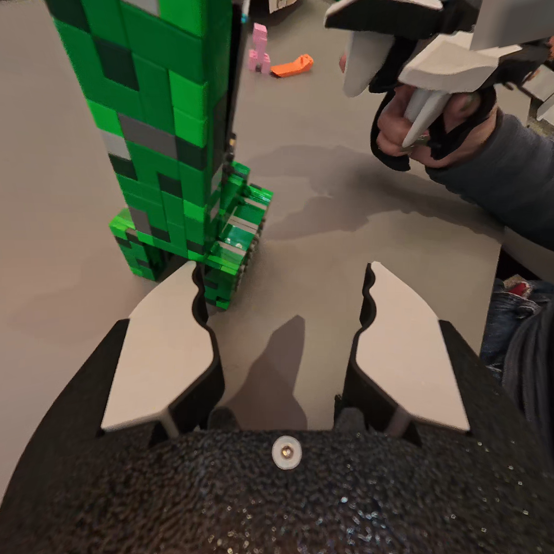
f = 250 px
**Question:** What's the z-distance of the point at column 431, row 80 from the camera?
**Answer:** 12.4 centimetres

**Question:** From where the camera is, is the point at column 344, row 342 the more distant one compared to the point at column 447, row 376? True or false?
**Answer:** true

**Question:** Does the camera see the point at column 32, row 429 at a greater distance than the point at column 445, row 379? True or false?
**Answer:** true

